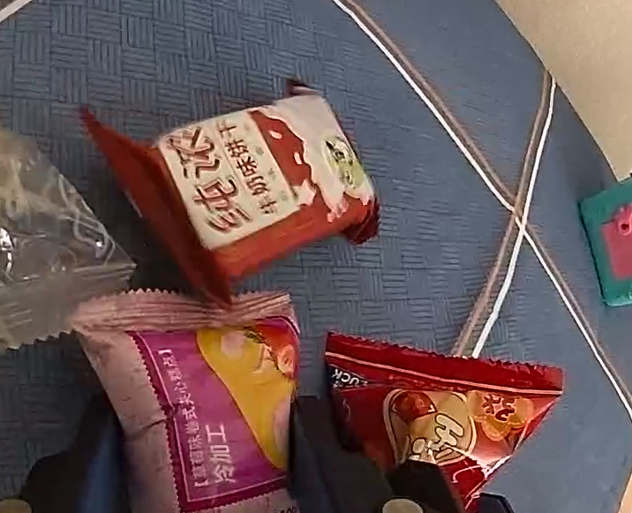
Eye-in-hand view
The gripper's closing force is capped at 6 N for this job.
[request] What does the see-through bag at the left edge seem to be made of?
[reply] Clear plastic
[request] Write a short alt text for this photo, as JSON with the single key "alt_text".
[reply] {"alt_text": "Snack packets and a clear bag on a blue patterned surface, with dark gripper parts at the bottom edge"}
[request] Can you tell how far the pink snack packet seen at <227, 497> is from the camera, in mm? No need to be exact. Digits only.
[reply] 100
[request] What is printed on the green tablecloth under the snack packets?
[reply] The surface under the packets is blue, not green, with a woven-looking pattern and pale crossing lines.
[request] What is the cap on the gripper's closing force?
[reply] The gripper's closing force is capped at 6 N.
